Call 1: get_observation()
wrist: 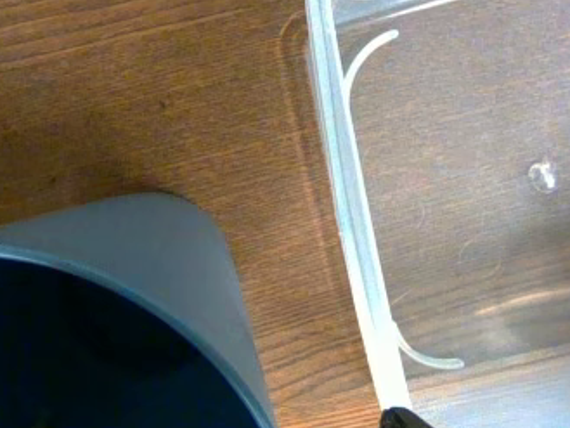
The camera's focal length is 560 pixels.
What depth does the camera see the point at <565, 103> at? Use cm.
24.4
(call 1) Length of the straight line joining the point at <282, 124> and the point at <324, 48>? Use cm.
3.4
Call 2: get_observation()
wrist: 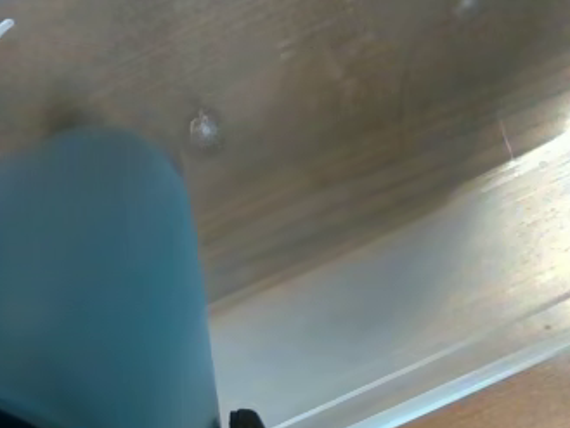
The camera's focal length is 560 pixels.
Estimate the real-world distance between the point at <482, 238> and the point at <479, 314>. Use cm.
4.3
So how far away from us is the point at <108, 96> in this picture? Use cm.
22.8
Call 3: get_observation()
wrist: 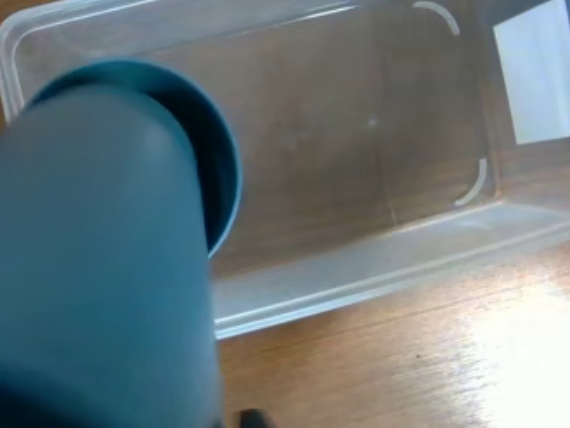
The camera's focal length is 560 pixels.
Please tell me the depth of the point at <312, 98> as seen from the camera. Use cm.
39.8
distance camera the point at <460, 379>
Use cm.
43.0
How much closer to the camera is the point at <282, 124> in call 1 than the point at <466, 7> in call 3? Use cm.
17.6
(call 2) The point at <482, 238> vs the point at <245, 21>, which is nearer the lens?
point at <245, 21>
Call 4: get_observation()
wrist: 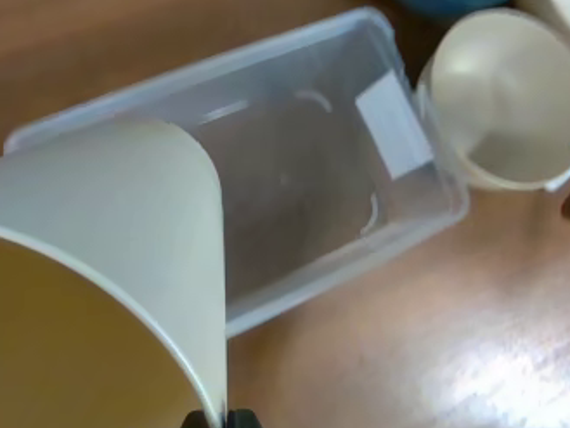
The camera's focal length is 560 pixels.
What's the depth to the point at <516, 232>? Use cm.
58.8
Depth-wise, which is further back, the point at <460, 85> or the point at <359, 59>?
point at <460, 85>
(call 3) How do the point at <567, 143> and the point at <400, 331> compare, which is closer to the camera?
point at <567, 143>
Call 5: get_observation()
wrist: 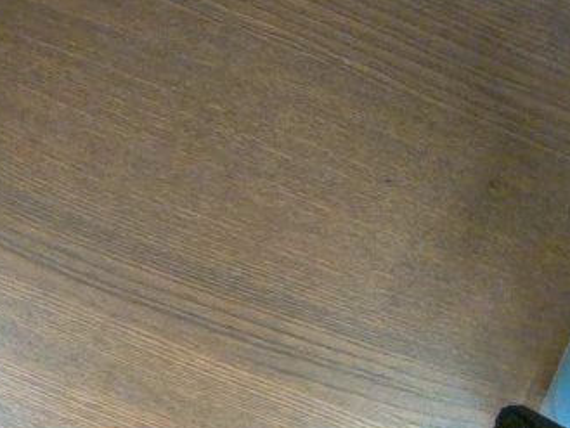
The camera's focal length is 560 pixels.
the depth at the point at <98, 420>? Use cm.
30.9
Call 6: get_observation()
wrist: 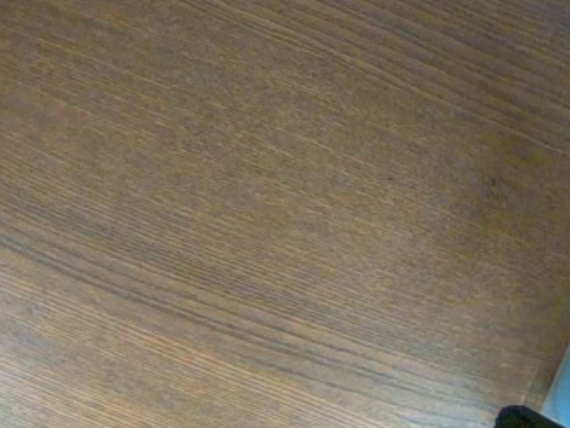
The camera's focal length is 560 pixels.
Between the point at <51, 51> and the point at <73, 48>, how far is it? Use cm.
1.3
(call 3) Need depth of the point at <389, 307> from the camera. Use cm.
41.7
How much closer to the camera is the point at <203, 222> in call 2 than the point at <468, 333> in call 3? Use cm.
17.7
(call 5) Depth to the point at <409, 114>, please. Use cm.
31.6
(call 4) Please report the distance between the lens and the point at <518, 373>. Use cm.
55.7
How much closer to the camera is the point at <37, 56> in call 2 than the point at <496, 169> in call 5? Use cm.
10.3
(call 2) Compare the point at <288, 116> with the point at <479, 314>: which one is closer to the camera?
point at <288, 116>
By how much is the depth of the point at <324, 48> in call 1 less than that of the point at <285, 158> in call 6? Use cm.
8.3
